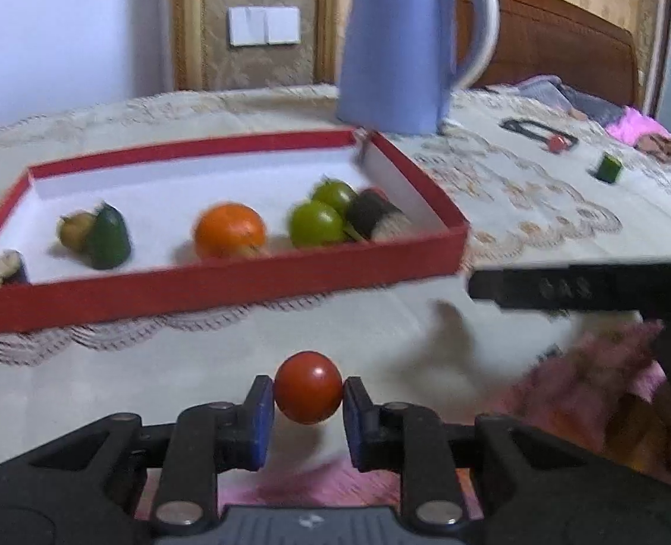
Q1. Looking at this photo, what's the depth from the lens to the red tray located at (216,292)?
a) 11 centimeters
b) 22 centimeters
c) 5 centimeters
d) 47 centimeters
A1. b)

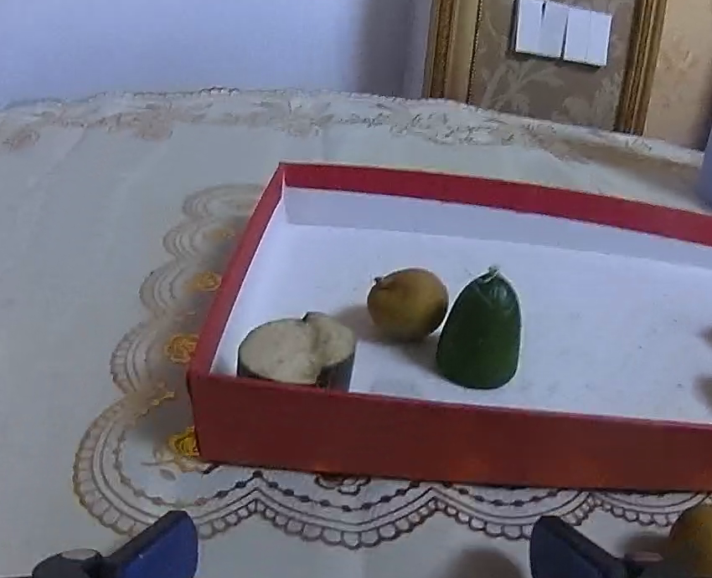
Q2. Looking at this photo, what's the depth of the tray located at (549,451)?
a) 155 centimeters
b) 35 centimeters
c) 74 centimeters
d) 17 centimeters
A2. d)

